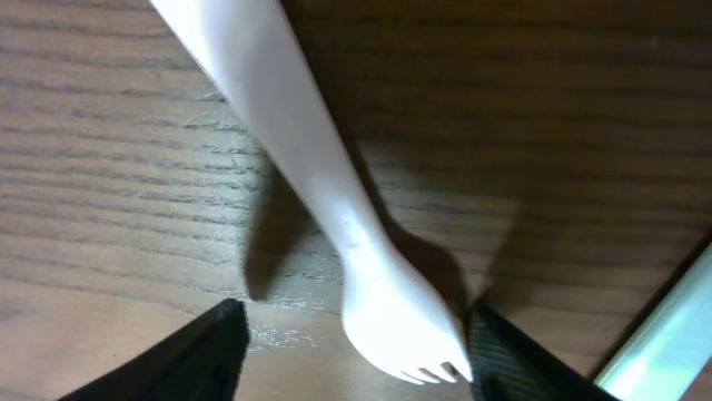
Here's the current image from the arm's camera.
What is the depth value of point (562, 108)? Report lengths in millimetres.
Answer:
roughly 66 millimetres
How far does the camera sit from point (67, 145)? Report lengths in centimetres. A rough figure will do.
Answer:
roughly 8 centimetres
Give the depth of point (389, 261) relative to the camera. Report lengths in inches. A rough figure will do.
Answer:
roughly 3 inches
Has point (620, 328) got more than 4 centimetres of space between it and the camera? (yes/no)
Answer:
yes
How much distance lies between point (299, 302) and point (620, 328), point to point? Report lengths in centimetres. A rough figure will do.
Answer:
roughly 8 centimetres
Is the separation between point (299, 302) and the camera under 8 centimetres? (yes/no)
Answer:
no
